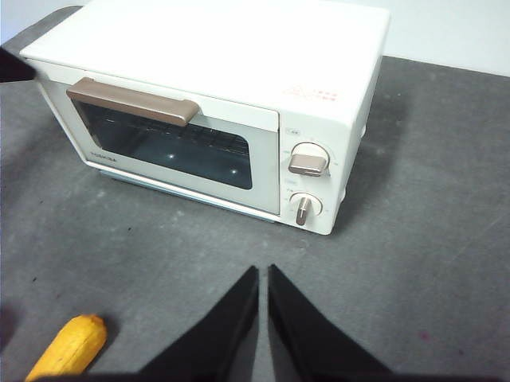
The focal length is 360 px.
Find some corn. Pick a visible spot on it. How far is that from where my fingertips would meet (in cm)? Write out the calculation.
Where the fingertips would meet: pixel (264, 276), depth ≈ 12.3 cm
Corn: pixel (72, 347), depth ≈ 34.9 cm
Ahead = object depth − fingertip depth = 34.9 − 12.3 = 22.6 cm
Right of the fingertips ≈ -18.3 cm
Down from the fingertips ≈ 12.3 cm
Distance = √(ahead² + right² + down²) = √(22.6² + (-18.3)² + 12.3²) = 31.6 cm
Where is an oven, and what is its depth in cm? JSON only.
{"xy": [216, 48], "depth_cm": 37.4}
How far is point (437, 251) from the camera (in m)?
0.444
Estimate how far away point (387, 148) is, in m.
0.559
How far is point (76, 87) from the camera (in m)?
0.364
